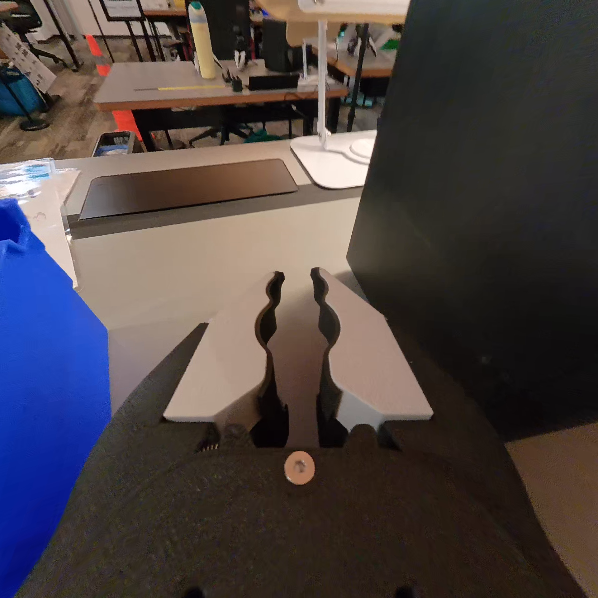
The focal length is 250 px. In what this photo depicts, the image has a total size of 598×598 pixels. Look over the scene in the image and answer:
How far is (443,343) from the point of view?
132 millimetres

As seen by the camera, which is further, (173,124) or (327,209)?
(173,124)

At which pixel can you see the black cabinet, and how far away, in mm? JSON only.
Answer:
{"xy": [485, 194], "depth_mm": 95}

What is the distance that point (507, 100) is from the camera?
8.2 centimetres

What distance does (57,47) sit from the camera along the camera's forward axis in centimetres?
427.1

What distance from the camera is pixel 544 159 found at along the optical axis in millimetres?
76

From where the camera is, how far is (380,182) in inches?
6.20

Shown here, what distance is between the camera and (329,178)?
0.343m

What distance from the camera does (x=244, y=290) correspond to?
22.4cm

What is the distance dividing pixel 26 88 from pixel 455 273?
14.353 feet

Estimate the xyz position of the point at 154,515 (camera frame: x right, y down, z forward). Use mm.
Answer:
(-25, 38, 44)

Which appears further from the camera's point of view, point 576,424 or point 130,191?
point 130,191

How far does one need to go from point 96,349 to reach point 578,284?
237mm

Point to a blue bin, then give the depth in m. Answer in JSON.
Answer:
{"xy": [42, 356], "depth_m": 0.108}

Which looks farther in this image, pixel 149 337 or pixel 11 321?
pixel 149 337

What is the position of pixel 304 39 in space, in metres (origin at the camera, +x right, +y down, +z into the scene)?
(0.027, -1.293, 1.251)

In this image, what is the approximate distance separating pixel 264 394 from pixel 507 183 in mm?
107

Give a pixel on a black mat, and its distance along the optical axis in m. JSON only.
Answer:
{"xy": [187, 184], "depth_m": 0.329}

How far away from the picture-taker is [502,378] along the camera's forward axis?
103 millimetres

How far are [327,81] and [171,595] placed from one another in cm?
184.7
